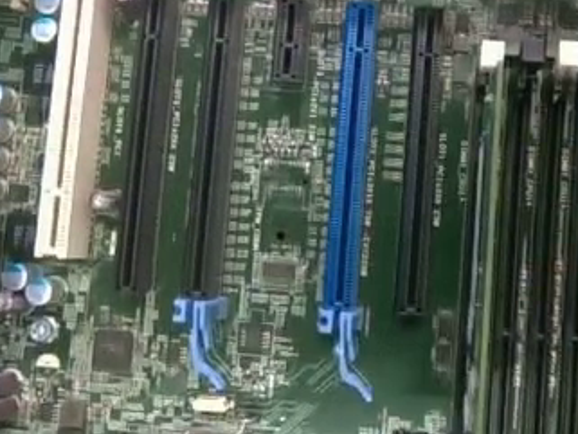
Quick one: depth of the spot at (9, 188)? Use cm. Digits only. 22.9
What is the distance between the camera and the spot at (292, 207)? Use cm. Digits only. 21.6
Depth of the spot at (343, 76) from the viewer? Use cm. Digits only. 20.8
